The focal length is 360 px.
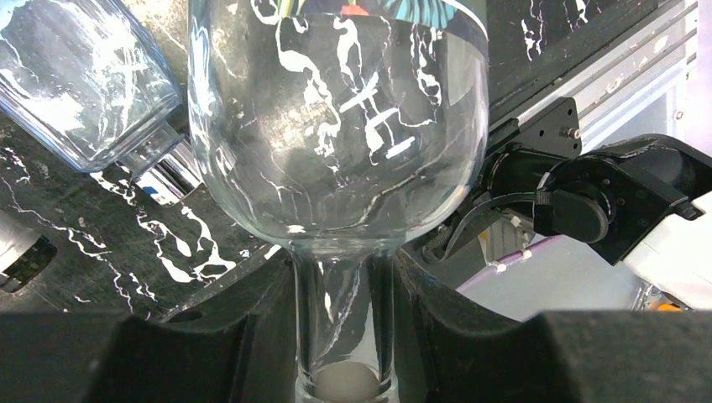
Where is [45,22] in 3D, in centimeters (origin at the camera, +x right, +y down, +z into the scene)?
(-11.0, -6.6, 13.0)

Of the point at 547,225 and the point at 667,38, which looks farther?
the point at 667,38

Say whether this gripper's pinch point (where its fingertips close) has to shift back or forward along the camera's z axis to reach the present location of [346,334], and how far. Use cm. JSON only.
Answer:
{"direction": "back", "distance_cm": 4.5}

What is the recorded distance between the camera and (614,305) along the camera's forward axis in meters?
0.532

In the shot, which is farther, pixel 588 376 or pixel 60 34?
pixel 60 34

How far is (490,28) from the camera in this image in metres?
0.298

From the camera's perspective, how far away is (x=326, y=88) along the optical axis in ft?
0.265

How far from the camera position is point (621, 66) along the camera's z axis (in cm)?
38.5

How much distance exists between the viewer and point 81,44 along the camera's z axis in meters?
0.137

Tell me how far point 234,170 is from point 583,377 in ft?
0.259

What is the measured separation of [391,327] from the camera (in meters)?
0.111

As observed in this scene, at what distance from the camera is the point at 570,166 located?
25.3 centimetres

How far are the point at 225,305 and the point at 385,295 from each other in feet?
0.156

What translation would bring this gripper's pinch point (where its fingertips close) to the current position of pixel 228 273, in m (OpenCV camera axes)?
(-0.088, 0.033, 0.122)

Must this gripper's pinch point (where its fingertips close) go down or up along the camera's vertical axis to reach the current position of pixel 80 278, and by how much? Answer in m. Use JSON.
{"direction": "down", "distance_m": 0.029}

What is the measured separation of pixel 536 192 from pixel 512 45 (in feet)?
0.444

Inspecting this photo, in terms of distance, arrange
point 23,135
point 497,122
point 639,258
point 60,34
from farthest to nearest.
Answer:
point 497,122 > point 639,258 > point 23,135 > point 60,34

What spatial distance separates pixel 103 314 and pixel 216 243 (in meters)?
0.238

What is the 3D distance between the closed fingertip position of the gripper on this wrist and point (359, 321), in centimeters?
4.7

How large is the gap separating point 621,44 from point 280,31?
0.444 m

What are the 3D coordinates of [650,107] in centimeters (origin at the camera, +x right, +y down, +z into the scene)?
(35.5, -11.5, 42.3)

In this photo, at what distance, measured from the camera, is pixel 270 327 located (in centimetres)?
8.1

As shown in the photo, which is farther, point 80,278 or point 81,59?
point 80,278

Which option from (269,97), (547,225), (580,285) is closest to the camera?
(269,97)

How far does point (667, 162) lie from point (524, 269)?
0.211m

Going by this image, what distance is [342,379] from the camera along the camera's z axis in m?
0.105

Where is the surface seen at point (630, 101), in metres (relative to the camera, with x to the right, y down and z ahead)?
(0.319, -0.118, 0.405)
